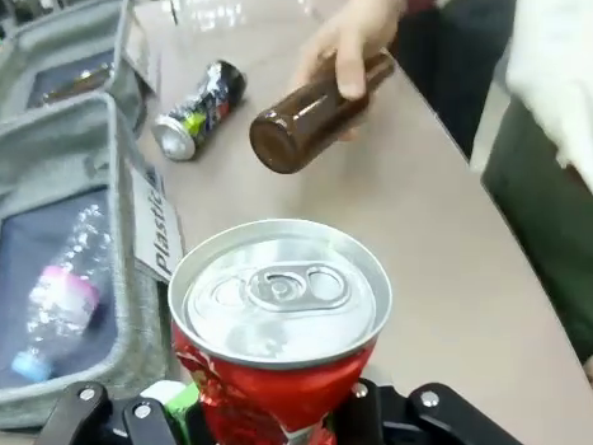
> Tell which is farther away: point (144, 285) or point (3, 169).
point (3, 169)
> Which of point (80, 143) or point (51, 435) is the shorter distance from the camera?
Point (51, 435).
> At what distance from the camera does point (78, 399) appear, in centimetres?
It's roughly 9.9 cm from the lens.
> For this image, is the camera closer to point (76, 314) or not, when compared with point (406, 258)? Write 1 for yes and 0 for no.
1
